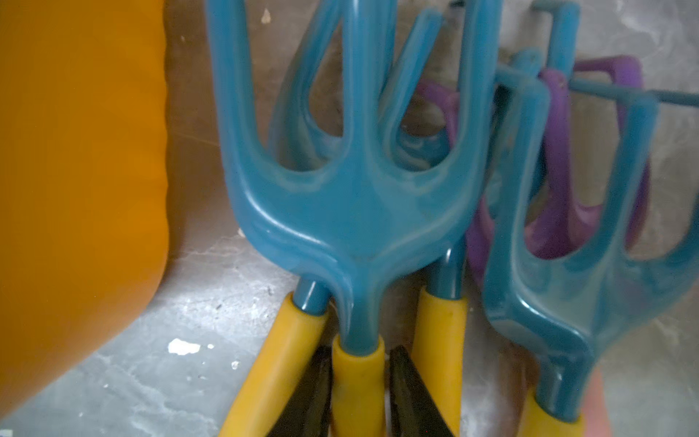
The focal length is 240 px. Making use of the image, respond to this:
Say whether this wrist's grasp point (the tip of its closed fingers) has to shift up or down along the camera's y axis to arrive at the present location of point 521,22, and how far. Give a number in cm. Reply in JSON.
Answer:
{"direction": "up", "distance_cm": 12.7}

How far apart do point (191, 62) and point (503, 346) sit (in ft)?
0.566

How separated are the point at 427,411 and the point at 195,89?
5.01 inches

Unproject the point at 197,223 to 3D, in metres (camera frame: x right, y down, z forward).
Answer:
(-0.064, 0.002, 0.099)

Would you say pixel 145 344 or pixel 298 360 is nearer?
pixel 298 360

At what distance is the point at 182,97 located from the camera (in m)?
0.095

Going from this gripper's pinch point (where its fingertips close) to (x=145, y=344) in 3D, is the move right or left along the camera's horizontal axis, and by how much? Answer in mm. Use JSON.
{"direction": "left", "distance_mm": 88}

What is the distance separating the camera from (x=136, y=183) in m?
0.072

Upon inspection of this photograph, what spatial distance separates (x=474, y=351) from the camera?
0.368 ft

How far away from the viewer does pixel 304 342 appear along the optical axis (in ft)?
0.265

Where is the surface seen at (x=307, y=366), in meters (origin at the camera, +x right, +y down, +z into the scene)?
(-0.016, 0.046, 0.082)

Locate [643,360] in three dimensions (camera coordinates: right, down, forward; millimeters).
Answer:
(140, 64, 119)

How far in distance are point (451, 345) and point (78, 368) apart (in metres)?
0.148

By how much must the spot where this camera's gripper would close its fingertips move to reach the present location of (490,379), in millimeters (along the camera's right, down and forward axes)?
(62, 18, 19)

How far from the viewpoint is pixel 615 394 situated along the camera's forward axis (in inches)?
4.70

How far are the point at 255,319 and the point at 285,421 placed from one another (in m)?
0.050

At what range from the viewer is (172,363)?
10.3 cm

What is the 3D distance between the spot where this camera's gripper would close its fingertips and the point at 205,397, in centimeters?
6.9

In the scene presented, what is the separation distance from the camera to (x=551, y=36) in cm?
8.7

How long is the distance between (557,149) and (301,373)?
4.30 inches

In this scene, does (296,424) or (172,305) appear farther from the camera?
(172,305)

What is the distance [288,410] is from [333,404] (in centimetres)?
2.0

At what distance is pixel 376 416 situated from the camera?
0.080 m

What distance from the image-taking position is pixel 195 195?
0.098 metres

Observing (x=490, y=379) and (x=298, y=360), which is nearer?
(x=298, y=360)
